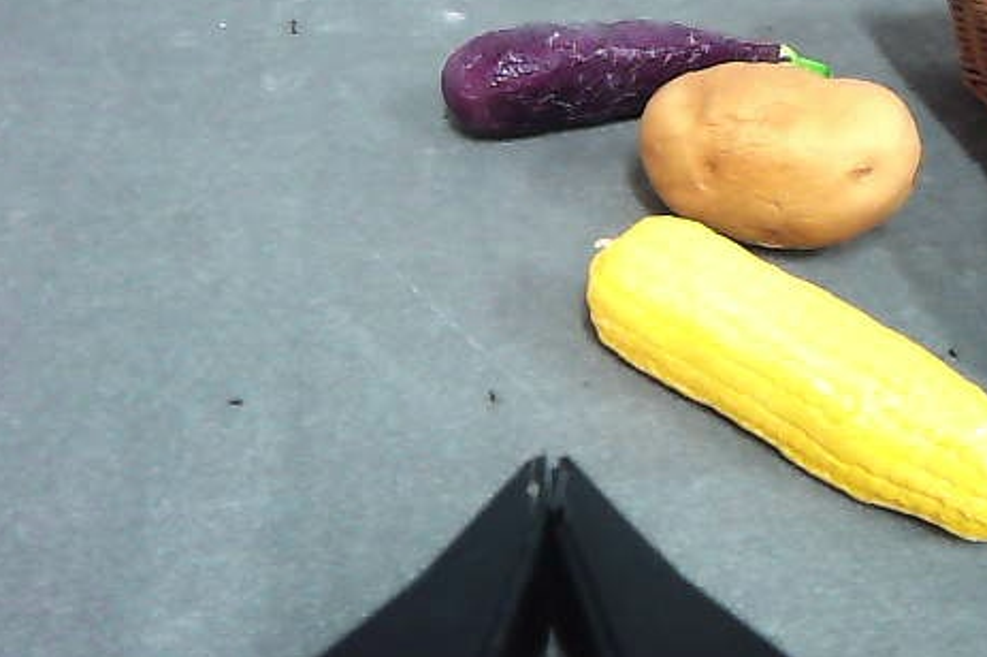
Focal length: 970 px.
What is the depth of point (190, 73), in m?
0.42
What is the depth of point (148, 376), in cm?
27.8
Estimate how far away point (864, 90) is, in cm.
32.0
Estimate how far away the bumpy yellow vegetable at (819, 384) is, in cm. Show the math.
Physical span ≈ 4.3 cm
Edge pixels: (780, 450), (862, 312)
Span in pixels = sqrt((862 - 780)^2 + (450 - 312)^2) = 161 px
Distance from the camera = focal length * physical span / span in pixels = 970 * 4.3 / 161 = 25.9 cm
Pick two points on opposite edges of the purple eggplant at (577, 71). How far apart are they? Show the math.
Physical span ≈ 13.4 cm
Edge pixels: (444, 93), (753, 42)
Span in pixels = sqrt((753 - 444)^2 + (93 - 42)^2) = 313 px
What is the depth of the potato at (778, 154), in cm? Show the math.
Physical span ≈ 9.0 cm
Edge pixels: (641, 148), (918, 162)
Span in pixels = sqrt((918 - 641)^2 + (162 - 148)^2) = 277 px
Distance from the camera = focal length * physical span / span in pixels = 970 * 9.0 / 277 = 31.5 cm
